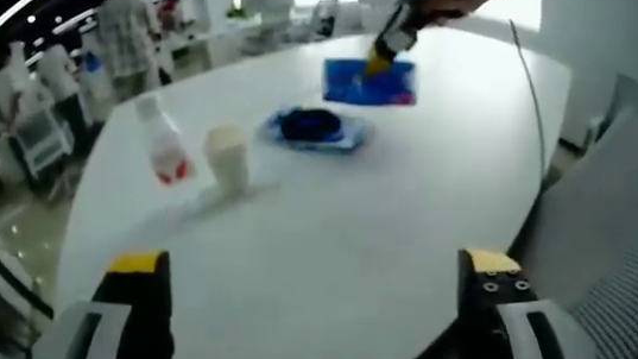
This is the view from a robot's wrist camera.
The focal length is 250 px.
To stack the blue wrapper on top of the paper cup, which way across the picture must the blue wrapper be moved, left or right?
left

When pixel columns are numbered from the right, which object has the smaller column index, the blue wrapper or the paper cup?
the blue wrapper

